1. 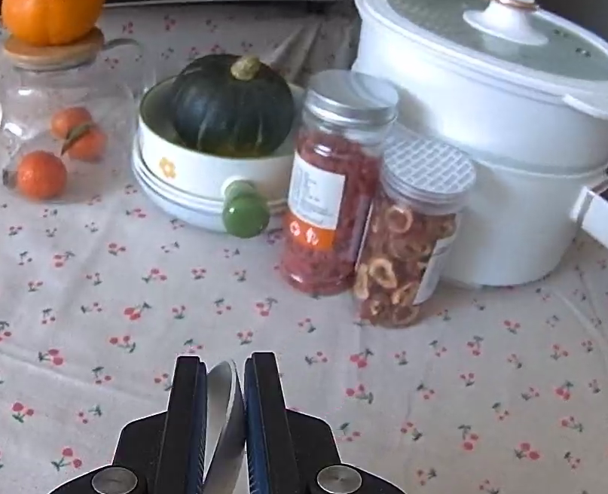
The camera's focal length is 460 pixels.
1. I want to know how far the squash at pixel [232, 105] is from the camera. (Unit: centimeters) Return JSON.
{"result_cm": 40.2}
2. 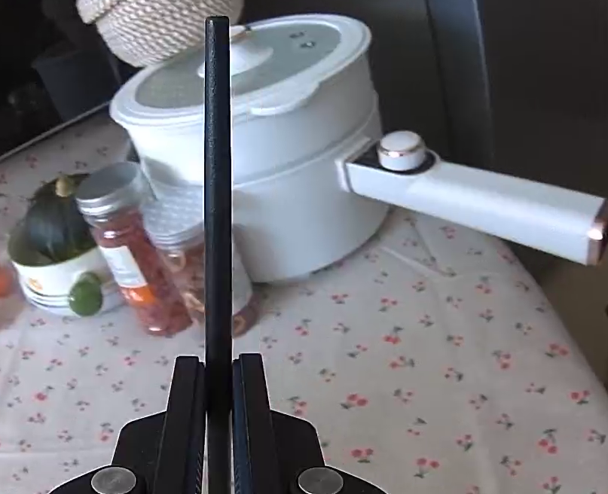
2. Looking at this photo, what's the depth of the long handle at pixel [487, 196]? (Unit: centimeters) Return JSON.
{"result_cm": 36.4}
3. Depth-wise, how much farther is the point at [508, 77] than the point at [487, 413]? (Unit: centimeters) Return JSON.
{"result_cm": 25.0}
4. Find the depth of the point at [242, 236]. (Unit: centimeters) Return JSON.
{"result_cm": 44.9}
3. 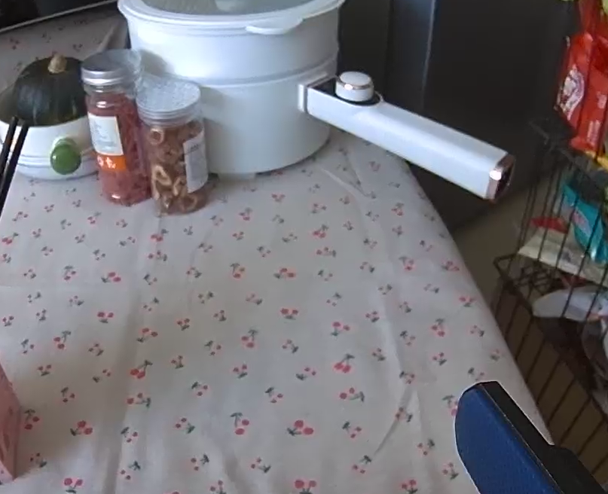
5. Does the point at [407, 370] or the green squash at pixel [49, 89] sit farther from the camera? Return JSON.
{"result": "green squash at pixel [49, 89]"}
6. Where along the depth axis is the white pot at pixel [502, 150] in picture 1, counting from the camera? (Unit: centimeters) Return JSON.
{"result_cm": 33.8}
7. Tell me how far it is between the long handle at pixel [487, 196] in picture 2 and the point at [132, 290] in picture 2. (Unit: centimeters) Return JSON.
{"result_cm": 28.9}
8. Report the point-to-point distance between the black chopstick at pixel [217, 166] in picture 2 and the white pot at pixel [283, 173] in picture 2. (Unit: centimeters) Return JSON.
{"result_cm": 31.3}
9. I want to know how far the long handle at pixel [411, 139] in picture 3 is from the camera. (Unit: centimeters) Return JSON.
{"result_cm": 47.5}
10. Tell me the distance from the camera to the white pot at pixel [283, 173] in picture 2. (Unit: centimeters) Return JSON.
{"result_cm": 42.4}
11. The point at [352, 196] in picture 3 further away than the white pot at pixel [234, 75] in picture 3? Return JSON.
{"result": true}
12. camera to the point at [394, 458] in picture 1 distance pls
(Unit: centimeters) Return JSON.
{"result_cm": 30.6}
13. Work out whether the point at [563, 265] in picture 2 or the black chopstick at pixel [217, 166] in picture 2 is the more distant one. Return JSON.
{"result": "point at [563, 265] in picture 2"}
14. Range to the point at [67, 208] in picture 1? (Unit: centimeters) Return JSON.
{"result_cm": 42.4}
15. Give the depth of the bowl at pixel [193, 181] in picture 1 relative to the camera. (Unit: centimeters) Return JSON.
{"result_cm": 39.3}
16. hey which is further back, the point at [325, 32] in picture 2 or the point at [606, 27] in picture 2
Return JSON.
{"result": "point at [606, 27] in picture 2"}
